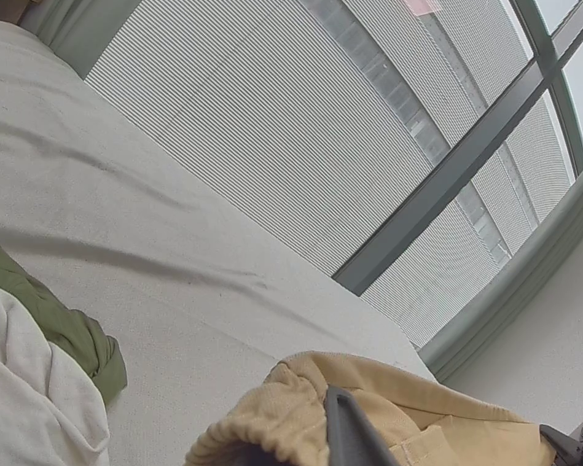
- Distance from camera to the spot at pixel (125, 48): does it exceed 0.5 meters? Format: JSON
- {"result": true}
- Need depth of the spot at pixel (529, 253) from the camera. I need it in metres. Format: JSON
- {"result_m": 1.5}
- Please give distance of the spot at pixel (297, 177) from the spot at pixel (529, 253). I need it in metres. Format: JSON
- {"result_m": 1.4}
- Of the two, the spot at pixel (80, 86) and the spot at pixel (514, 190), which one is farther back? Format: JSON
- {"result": "spot at pixel (514, 190)"}
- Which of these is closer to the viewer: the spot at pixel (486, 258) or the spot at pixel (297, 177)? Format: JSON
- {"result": "spot at pixel (297, 177)"}
